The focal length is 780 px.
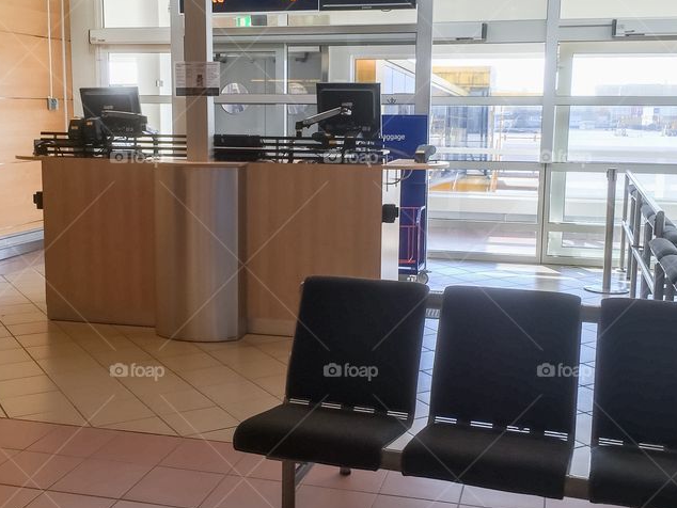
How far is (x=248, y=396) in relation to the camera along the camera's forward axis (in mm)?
4043

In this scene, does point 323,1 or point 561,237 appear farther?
point 561,237

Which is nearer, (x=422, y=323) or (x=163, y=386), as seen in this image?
(x=422, y=323)

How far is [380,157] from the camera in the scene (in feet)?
16.4

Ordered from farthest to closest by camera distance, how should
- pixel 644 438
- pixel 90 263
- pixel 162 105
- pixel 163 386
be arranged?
pixel 162 105 > pixel 90 263 > pixel 163 386 > pixel 644 438

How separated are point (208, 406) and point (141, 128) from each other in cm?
242

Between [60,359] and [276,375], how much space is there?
4.35ft

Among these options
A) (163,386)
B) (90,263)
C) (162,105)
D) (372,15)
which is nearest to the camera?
(163,386)

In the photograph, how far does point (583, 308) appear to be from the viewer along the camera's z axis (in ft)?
8.85

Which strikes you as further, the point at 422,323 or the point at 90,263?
the point at 90,263

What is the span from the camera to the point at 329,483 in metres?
3.12

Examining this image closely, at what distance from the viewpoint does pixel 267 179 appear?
5003 millimetres

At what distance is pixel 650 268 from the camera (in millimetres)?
4861

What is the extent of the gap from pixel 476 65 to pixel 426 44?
106 cm

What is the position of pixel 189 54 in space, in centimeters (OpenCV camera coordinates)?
(-96, -129, 498)

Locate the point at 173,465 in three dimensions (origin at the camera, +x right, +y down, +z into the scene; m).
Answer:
(-0.68, 0.88, 3.25)

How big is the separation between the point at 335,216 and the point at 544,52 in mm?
3466

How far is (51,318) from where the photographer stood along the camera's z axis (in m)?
5.45

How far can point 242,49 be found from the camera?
8051mm

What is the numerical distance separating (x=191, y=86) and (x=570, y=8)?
3.96 m

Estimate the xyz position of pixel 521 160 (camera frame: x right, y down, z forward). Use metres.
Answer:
(1.76, -0.90, 7.46)

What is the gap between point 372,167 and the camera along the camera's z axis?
15.8ft

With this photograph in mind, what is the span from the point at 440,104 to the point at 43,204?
3.85 m
